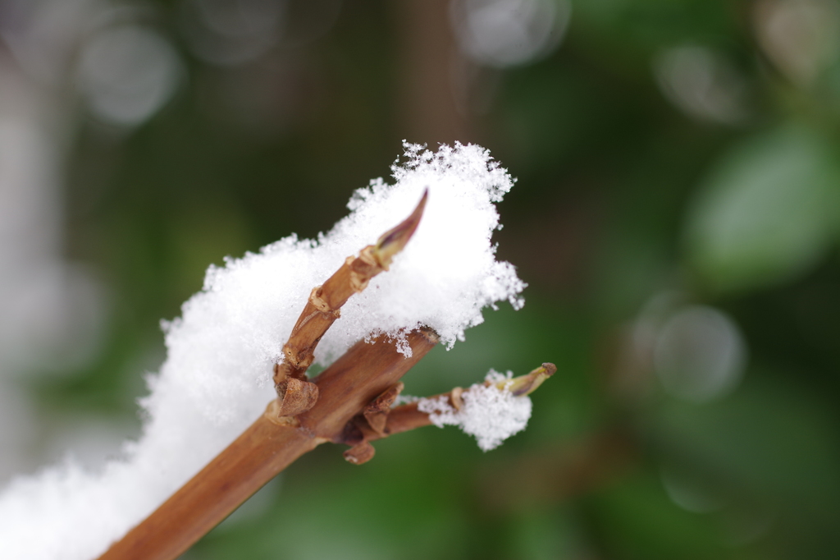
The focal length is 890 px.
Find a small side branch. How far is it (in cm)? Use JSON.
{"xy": [417, 418], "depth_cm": 8.5}
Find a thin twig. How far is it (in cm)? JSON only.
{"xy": [330, 312], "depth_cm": 7.4}
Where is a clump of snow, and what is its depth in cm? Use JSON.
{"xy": [482, 412], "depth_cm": 8.6}
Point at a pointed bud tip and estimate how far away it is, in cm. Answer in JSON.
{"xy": [399, 235], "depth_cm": 6.7}
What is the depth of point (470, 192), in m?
0.080
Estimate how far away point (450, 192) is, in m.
0.079
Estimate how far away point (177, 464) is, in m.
0.101
